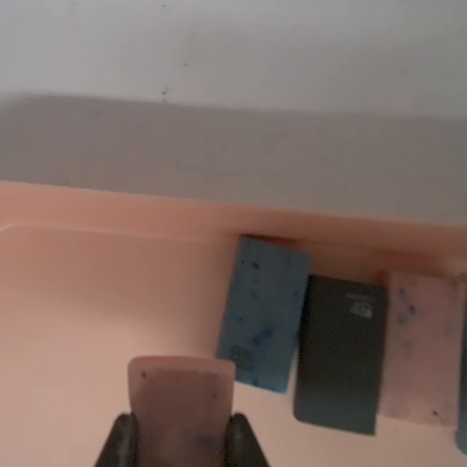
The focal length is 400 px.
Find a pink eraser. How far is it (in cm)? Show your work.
Location: (424, 301)
Endpoints: (384, 347), (461, 352)
Span in the image = √((461 - 384)² + (352 - 347)²) = 77 px
Actual span ≈ 2.5 cm
Distance from the camera = focal length × actual span / span in the image = 400 × 2.5 / 77 = 13.0 cm
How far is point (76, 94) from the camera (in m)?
0.160
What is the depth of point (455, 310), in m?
0.133
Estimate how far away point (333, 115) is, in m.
0.152
